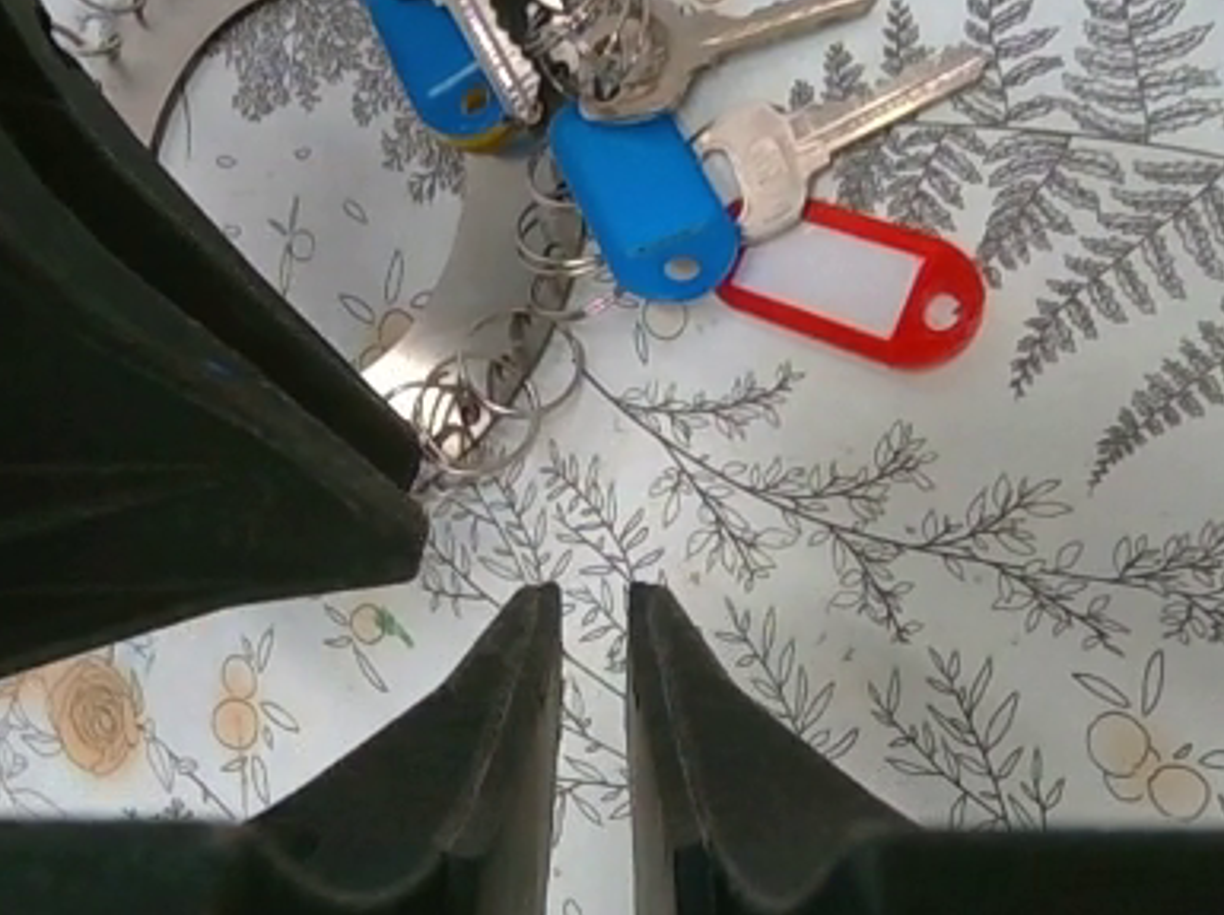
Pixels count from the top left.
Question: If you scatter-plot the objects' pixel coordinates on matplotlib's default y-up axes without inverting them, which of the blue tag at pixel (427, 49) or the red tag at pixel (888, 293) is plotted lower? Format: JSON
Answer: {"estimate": "the blue tag"}

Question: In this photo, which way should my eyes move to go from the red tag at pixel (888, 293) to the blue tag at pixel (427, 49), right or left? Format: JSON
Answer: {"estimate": "left"}

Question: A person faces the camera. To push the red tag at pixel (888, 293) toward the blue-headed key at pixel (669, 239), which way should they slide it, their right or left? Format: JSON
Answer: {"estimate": "right"}

